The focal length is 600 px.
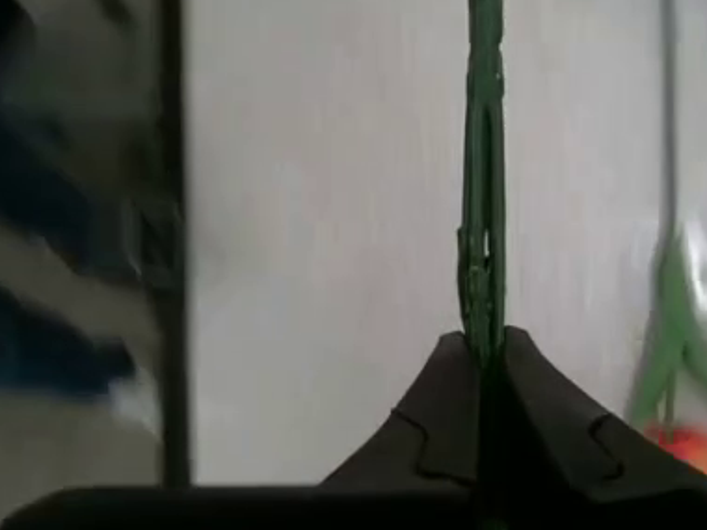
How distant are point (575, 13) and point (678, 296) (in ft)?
0.582

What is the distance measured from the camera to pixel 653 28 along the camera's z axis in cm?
33.0

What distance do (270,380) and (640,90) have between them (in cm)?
27.3

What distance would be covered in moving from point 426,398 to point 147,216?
320 millimetres

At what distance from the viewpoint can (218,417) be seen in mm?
369

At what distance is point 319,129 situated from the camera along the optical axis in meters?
0.382

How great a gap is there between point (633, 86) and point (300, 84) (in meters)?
0.204

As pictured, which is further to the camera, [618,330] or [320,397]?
[320,397]

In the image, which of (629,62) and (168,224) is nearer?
(629,62)

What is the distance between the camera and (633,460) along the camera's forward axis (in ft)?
0.195

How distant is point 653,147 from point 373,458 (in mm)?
317

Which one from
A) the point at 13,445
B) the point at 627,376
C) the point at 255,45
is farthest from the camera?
the point at 13,445

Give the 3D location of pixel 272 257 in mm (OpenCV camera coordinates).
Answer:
(-48, -4, 377)

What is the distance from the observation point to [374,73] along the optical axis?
377 mm

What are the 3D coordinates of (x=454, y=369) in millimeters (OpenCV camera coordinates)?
(15, 15, 87)

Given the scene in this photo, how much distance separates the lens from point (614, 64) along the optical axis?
0.333 m

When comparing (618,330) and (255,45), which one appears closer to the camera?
(618,330)

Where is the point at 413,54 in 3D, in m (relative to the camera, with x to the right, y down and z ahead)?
(0.038, -0.130, 0.371)

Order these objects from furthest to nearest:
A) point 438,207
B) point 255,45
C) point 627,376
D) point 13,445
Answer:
point 13,445, point 255,45, point 438,207, point 627,376

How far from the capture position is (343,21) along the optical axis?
1.275 feet

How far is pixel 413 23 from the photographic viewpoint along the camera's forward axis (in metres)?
0.374

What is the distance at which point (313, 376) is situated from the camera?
0.357 metres

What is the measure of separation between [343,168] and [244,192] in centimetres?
6.5
